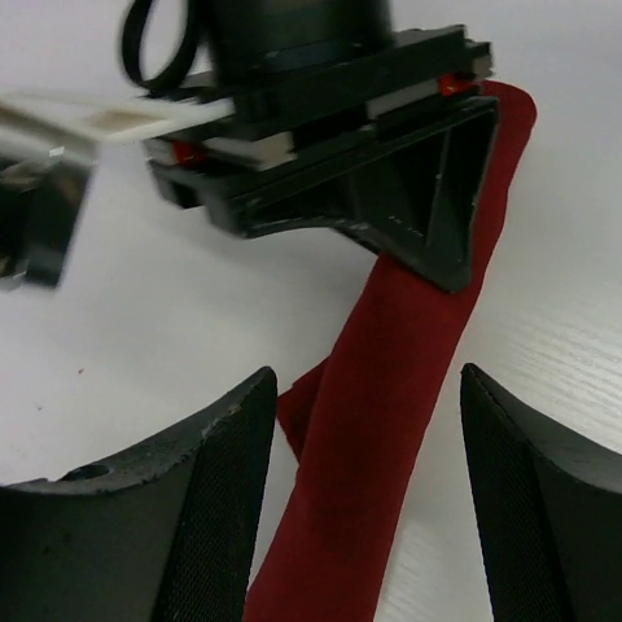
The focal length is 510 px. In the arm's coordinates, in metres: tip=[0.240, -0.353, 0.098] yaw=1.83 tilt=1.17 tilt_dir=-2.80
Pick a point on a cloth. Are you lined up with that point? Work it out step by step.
Cloth: pixel (355, 415)
Going straight down, the gripper lands at: (393, 396)
Error right in the picture: about -0.015 m
Error up in the picture: about -0.006 m
Picture right, in the arm's axes = (cos(yaw), sin(yaw)) = (cos(1.83), sin(1.83)) = (-0.256, 0.967)
Picture up, in the arm's axes = (-sin(yaw), cos(yaw)) = (-0.967, -0.256)
Move = error right * picture right + error up * picture up = -0.015 * (-0.256, 0.967) + (-0.006) * (-0.967, -0.256) = (0.010, -0.013) m
New position = tip + move = (0.240, -0.353) + (0.010, -0.013) = (0.250, -0.366) m
Distance to move = sqrt(0.010^2 + (-0.013)^2) = 0.016 m
Lined up (within 0.02 m)? 0.016 < 0.02, so yes
